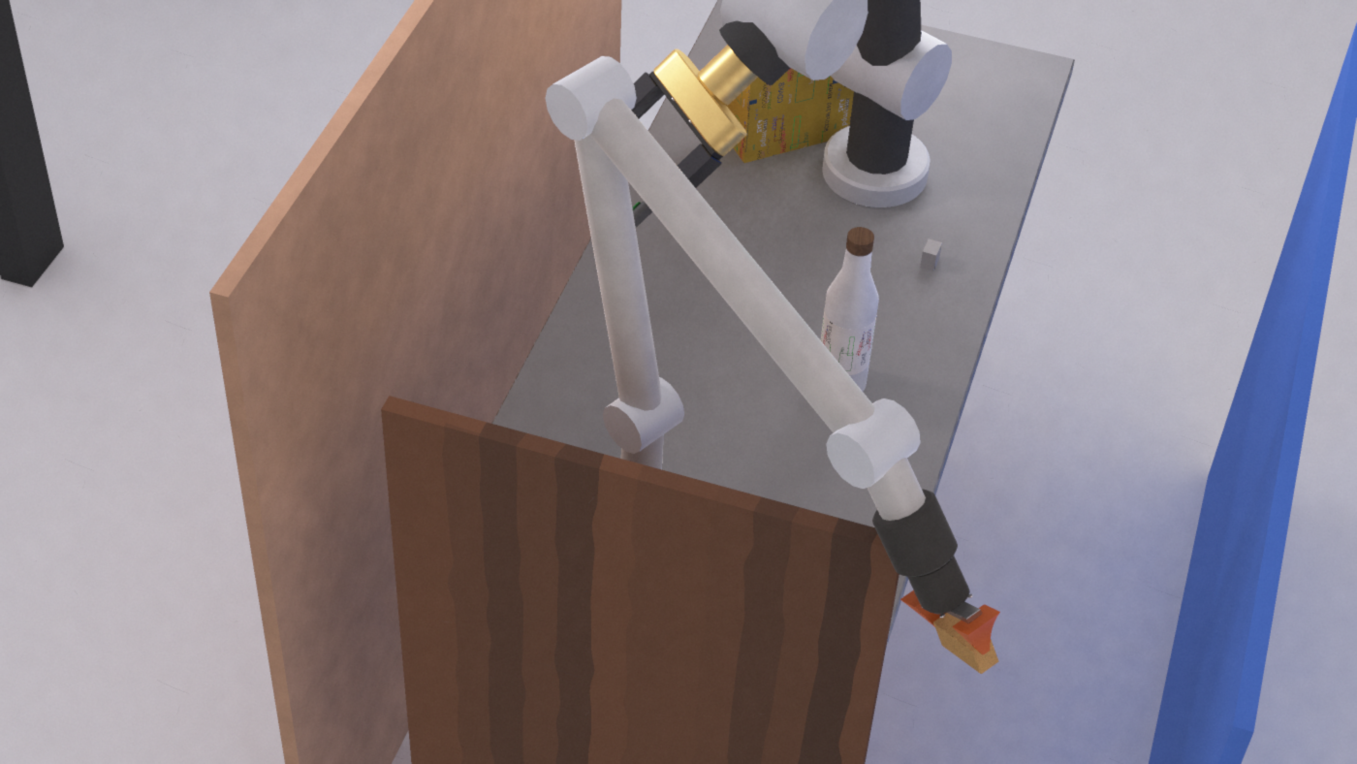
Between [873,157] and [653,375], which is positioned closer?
[653,375]

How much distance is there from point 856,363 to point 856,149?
38.1cm

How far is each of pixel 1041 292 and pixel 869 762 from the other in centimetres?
105.3

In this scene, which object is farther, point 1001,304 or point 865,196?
point 1001,304

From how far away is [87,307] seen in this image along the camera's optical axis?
3657 millimetres

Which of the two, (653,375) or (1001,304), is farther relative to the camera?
(1001,304)

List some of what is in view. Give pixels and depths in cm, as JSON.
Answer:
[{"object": "box", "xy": [962, 645], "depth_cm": 201.6}]

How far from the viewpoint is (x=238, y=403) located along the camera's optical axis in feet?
7.180

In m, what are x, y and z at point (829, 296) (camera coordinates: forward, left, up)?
(2.447, -0.171, 0.097)

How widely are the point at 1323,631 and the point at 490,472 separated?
5.450ft

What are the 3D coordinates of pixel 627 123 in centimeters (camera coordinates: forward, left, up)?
(201.0, 4.7, 24.1)

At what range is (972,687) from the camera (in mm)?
3182

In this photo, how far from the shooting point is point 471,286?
2.838m

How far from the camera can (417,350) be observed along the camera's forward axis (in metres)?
2.685

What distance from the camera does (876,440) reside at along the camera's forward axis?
6.329ft

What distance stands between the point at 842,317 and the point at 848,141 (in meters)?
0.410

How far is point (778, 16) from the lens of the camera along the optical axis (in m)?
2.199

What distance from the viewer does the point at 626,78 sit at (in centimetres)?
202.7
